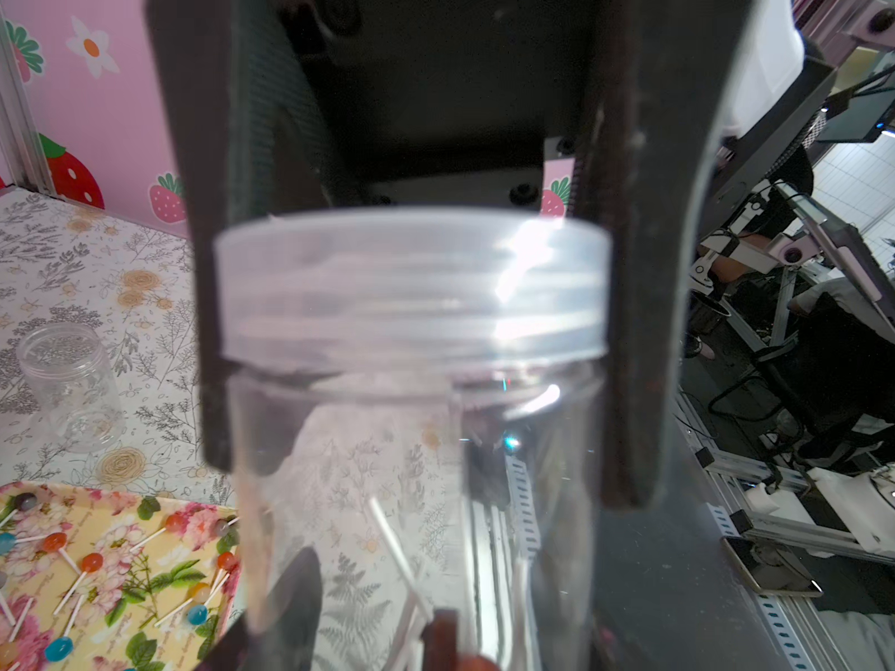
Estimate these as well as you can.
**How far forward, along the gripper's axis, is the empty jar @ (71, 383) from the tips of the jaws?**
8.7 in.

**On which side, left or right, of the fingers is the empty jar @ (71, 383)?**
Left.

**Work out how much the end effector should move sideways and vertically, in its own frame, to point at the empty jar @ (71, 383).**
12.6 in to the left / 3.5 in down.

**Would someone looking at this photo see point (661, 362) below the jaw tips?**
No.

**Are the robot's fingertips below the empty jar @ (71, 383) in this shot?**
Yes.

